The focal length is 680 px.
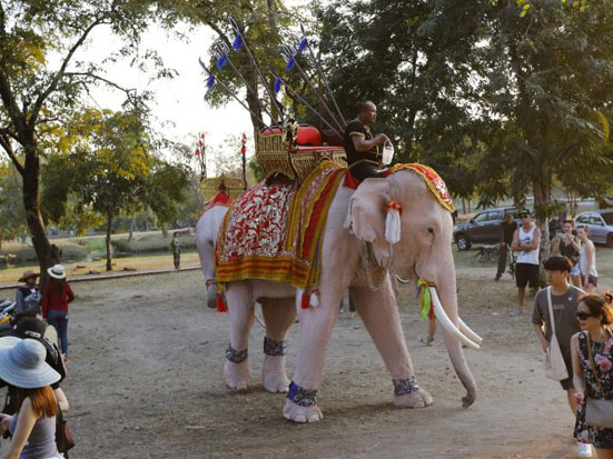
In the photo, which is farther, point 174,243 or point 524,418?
point 174,243

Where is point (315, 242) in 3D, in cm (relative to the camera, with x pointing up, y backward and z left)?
(-13, -677, -9)

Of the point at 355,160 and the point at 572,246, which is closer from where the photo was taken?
the point at 355,160

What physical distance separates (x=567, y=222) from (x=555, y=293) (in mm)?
6693

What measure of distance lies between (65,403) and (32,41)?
45.7 ft

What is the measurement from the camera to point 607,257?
70.0 ft

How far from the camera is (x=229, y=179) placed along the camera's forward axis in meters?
9.92

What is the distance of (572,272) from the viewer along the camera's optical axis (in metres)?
11.4

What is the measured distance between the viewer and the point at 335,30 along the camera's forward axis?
54.6ft

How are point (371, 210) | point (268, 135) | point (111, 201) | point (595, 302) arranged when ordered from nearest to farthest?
point (595, 302) < point (371, 210) < point (268, 135) < point (111, 201)

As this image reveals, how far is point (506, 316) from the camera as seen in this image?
40.3 feet

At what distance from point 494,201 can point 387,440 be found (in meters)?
11.0

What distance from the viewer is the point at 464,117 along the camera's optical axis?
49.9 ft

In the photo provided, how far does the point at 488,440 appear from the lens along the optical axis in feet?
18.7

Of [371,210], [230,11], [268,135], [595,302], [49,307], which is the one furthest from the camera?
[230,11]

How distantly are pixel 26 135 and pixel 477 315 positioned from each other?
38.0 ft

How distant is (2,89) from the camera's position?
16.5 m

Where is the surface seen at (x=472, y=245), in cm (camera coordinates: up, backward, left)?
(-65, -2835, -696)

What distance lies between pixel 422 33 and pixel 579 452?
1073 cm

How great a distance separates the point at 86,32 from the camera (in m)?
17.1

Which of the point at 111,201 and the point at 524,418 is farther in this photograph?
the point at 111,201

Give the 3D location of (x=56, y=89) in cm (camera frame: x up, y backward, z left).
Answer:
(330, -1594, 589)

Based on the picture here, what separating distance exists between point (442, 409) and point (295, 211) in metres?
2.50
